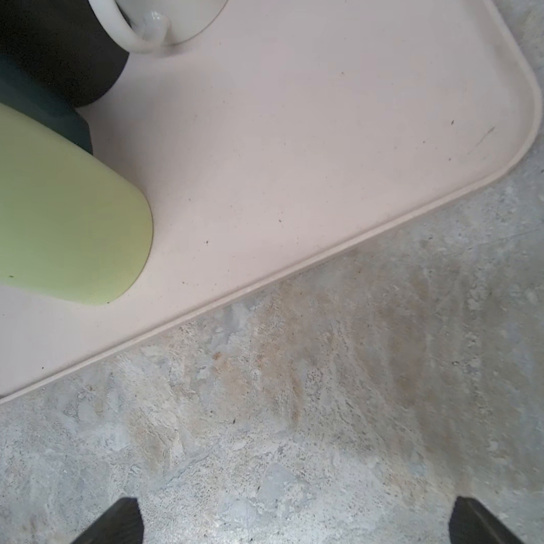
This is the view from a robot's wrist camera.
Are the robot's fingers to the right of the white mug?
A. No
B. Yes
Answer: B. Yes
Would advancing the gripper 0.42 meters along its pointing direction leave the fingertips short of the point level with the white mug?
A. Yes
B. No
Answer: B. No
